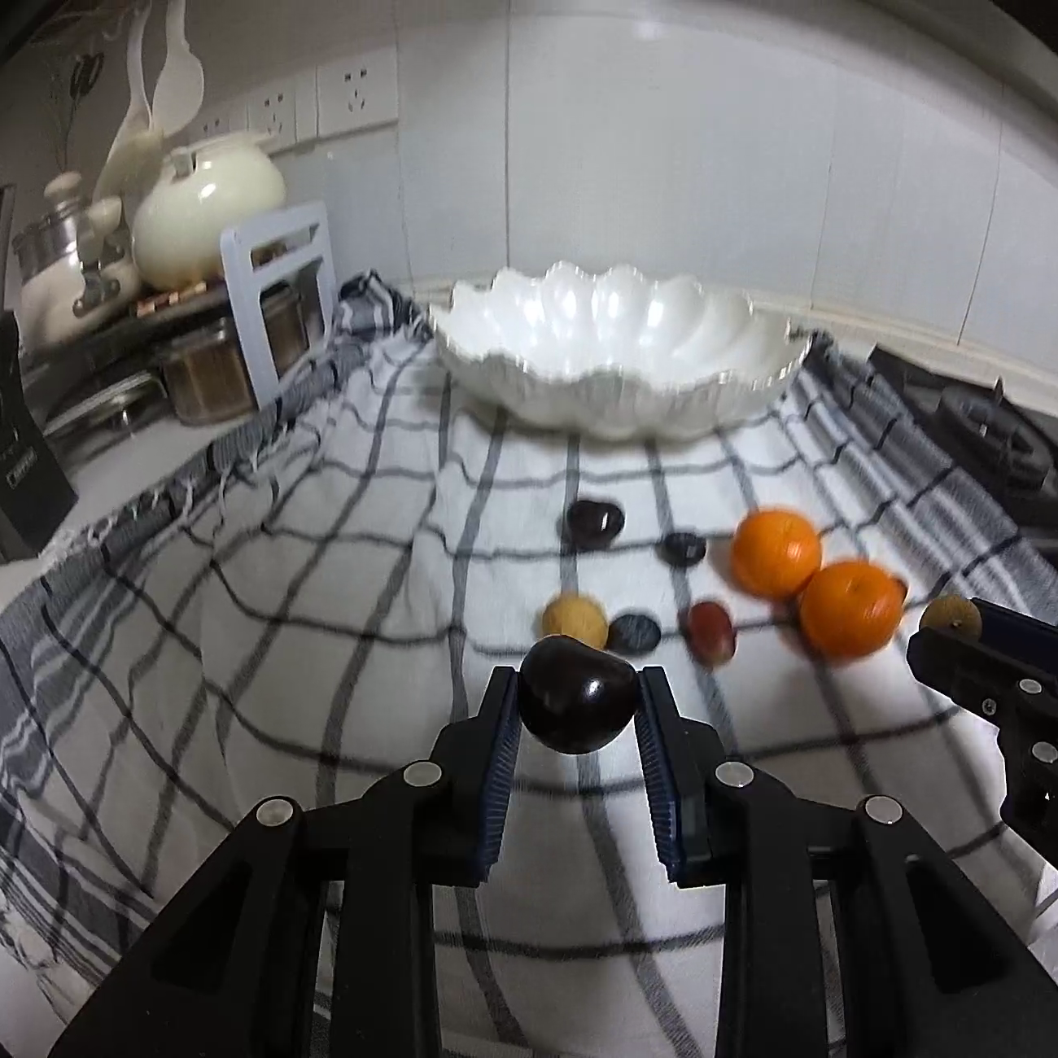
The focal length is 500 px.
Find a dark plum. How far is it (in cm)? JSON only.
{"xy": [579, 706], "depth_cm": 10.8}
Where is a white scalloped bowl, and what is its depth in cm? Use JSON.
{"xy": [624, 351], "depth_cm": 42.7}
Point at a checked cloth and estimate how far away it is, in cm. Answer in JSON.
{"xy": [258, 619], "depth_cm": 21.0}
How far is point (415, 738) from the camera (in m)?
0.175
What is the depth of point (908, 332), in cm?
48.9
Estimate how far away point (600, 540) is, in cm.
24.4
